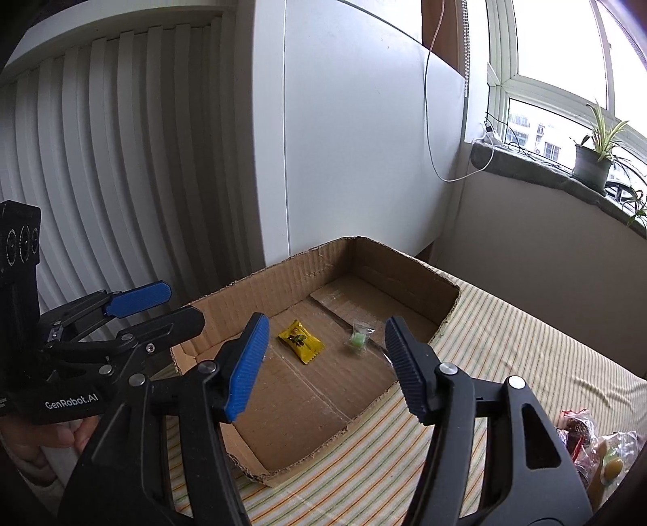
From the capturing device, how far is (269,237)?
264 millimetres

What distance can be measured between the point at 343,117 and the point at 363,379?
0.962ft

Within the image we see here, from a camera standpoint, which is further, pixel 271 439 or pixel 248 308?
pixel 248 308

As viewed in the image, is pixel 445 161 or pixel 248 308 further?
pixel 445 161

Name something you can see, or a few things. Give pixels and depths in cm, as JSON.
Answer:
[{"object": "green candy", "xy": [358, 337], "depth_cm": 24.0}, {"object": "yellow packet", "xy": [301, 341], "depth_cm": 23.9}, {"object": "ribbed white wall panel", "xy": [121, 182], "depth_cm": 22.8}, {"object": "box", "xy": [283, 275], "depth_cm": 27.4}, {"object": "striped cloth", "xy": [505, 343], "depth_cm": 23.3}]

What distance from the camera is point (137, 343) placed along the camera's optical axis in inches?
3.51

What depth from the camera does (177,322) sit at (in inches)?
4.50

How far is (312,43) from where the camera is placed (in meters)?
0.19

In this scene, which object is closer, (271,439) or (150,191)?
(271,439)

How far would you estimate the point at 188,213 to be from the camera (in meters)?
0.31

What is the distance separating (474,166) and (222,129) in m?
0.66

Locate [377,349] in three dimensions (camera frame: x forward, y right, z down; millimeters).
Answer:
(241, 54, 96)

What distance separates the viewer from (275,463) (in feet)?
0.46

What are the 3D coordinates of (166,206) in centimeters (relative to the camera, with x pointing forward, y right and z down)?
(28.6, -21.5, -6.7)

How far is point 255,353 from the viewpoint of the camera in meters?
0.09

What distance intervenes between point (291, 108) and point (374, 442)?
31.5 cm

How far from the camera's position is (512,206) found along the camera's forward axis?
544 mm

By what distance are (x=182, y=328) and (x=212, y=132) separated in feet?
0.84
